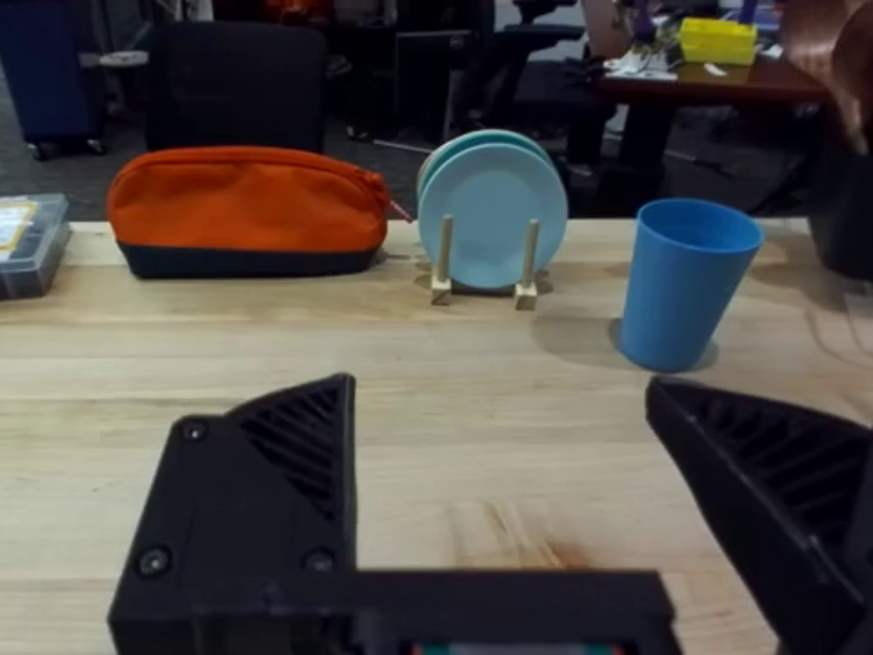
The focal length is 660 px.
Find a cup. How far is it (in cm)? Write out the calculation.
Location: (684, 281)
Edges: (651, 371), (708, 201)
Apparent size = √((708 − 651)² + (371 − 201)²) = 179 px
Physical size ≈ 12.3 cm
Depth = focal length × physical size ÷ apparent size = 660 × 12.3 ÷ 179 = 45.4 cm
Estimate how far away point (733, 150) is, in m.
3.25
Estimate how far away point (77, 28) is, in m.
3.05
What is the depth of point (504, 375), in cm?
46.8
